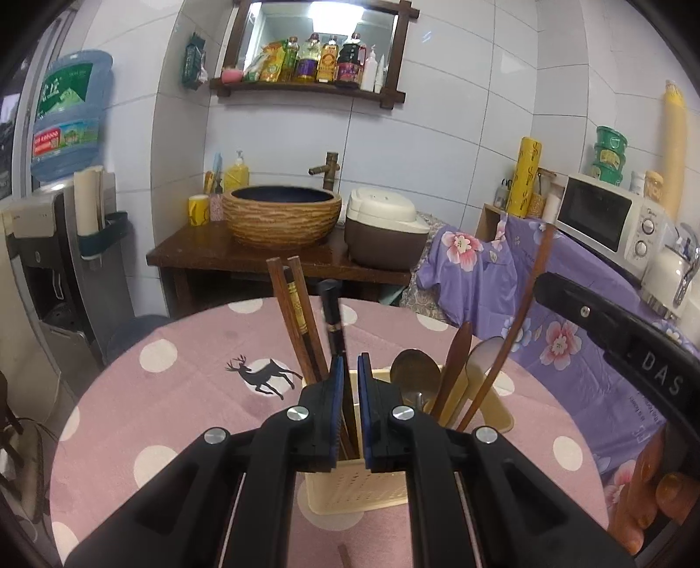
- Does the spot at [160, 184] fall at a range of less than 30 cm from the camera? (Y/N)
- N
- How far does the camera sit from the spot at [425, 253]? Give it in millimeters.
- ~808 mm
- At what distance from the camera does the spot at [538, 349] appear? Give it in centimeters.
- ~69.2 cm
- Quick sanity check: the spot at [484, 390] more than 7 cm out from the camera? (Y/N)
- Y
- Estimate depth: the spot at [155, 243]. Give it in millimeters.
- ~670 mm
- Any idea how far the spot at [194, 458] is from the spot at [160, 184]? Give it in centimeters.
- ~88.6 cm
